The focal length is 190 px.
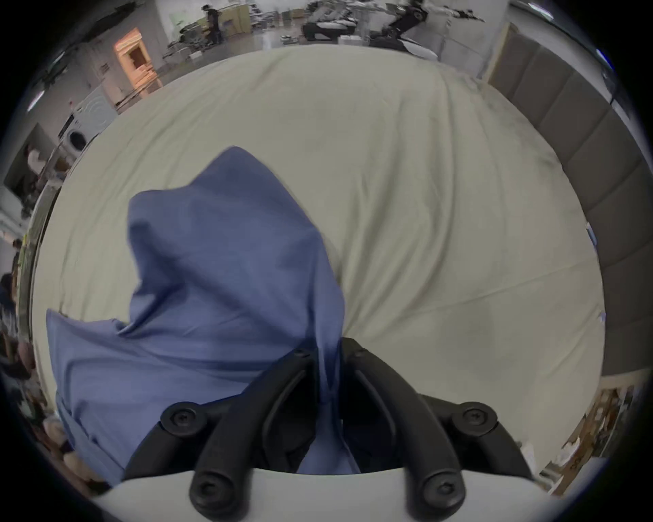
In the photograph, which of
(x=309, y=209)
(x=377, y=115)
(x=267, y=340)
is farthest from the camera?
(x=377, y=115)

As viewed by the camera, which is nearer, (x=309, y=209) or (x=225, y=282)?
(x=225, y=282)

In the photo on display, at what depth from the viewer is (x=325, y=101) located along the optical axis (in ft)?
0.691

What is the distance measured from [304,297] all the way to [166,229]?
13.0 cm

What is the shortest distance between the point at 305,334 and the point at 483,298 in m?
0.154

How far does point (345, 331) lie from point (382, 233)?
0.256 ft

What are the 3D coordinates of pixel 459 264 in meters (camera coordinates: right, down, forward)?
(0.115, 0.002, 0.141)

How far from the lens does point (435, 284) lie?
13.5 centimetres

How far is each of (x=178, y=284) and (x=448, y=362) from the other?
224mm

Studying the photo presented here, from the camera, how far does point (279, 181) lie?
0.477 ft

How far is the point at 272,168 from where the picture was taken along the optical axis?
15.7 centimetres

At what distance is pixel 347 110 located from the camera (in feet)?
0.666

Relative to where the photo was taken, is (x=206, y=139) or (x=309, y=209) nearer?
(x=309, y=209)

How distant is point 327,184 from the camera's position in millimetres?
158

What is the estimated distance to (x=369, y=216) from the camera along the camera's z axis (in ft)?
0.490

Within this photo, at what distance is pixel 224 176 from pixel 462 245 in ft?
0.708

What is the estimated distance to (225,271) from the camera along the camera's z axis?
0.124 meters

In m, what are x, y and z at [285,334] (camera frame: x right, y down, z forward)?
(-0.026, 0.047, 0.118)

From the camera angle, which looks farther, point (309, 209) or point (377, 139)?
point (377, 139)

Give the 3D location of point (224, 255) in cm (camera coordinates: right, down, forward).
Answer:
(-7.1, -0.4, 12.3)

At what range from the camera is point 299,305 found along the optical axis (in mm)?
117

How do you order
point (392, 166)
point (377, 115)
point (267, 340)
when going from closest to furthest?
point (267, 340) < point (392, 166) < point (377, 115)

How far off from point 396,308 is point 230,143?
23.4 cm
